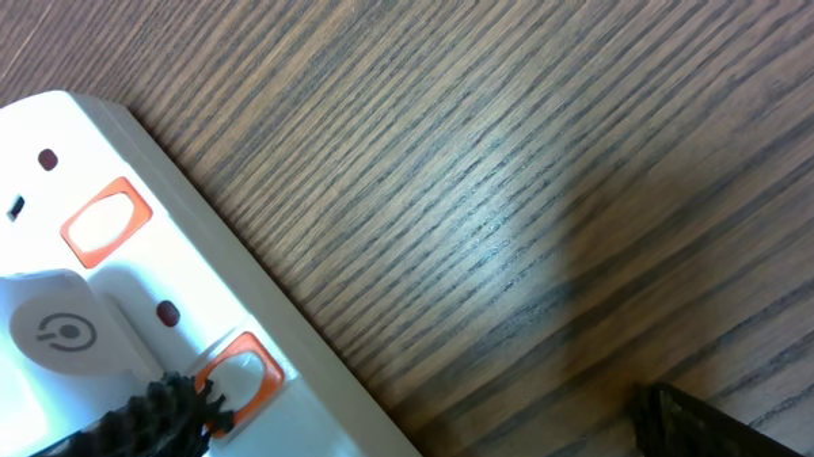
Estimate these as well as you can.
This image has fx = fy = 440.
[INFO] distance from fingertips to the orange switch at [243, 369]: 0.05 meters
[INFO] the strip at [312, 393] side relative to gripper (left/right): Left
